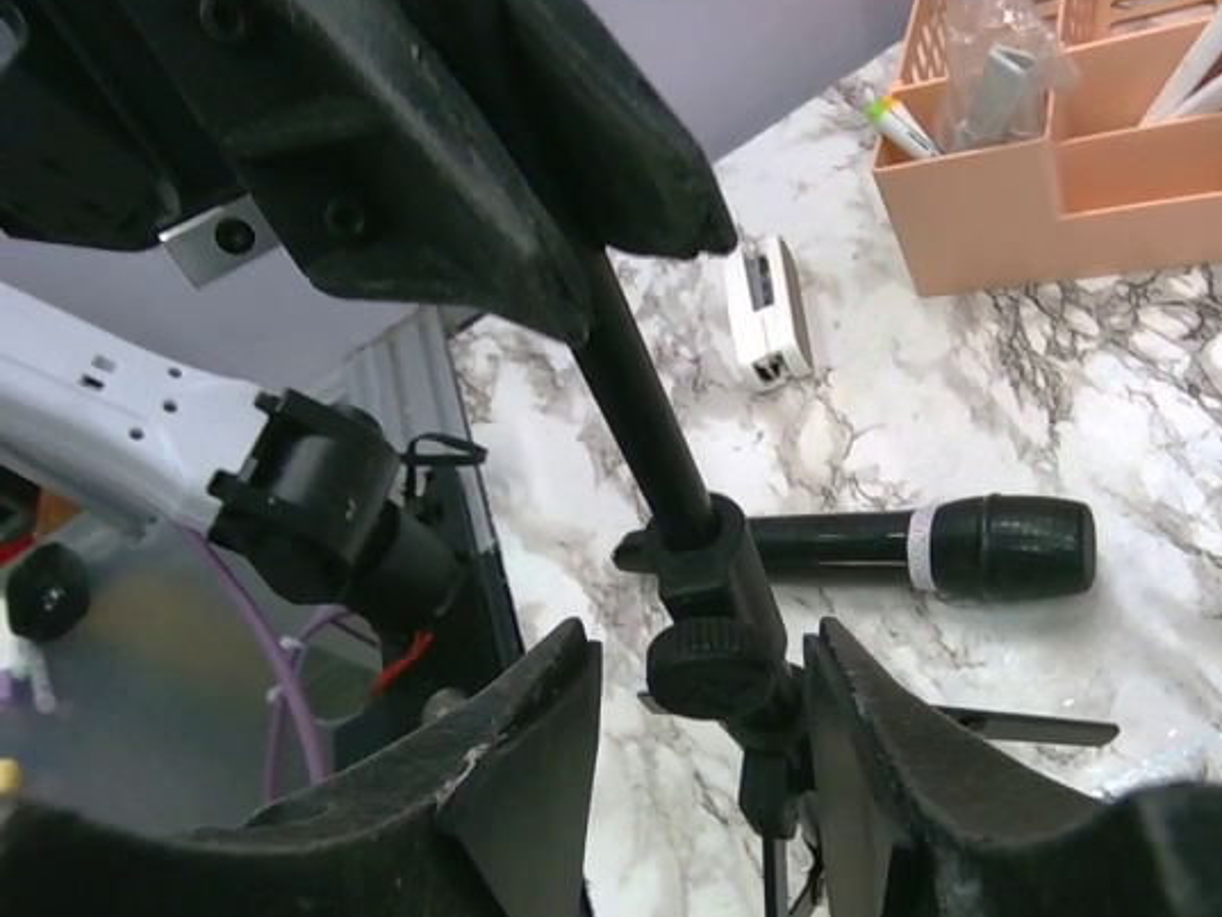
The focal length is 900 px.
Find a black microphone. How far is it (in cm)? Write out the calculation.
Location: (988, 547)
Edge pixels: (922, 508), (922, 590)
Span in the image = 590 - 508 = 82 px
Physical span ≈ 3.4 cm
Depth = focal length · physical span / span in the image = 900 · 3.4 / 82 = 37.3 cm
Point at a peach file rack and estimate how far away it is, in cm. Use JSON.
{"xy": [1100, 196], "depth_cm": 43.6}
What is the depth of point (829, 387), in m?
0.490
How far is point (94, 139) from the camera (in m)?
0.143
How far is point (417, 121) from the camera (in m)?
0.091
